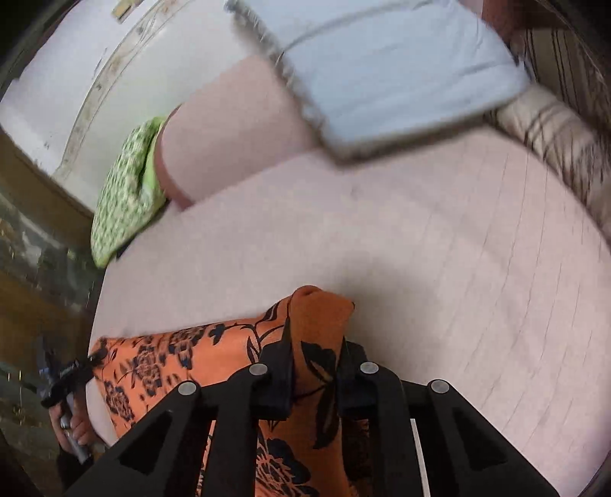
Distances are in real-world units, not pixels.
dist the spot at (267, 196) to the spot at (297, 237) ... 5 in.
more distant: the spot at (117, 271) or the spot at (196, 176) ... The spot at (117, 271).
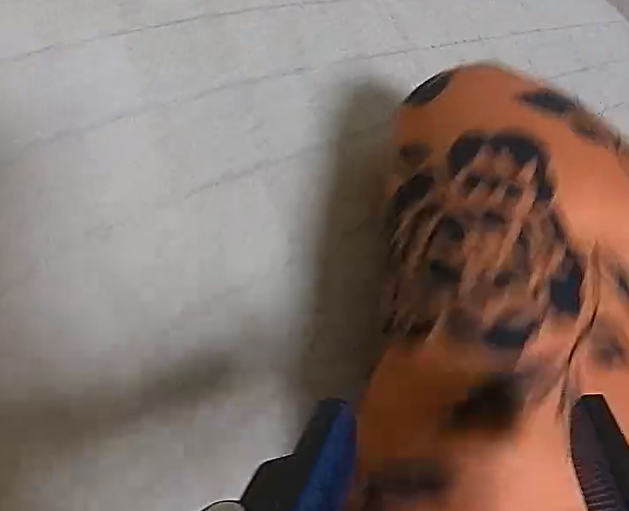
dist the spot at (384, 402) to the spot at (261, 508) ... 2 in.
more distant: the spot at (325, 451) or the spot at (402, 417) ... The spot at (402, 417).
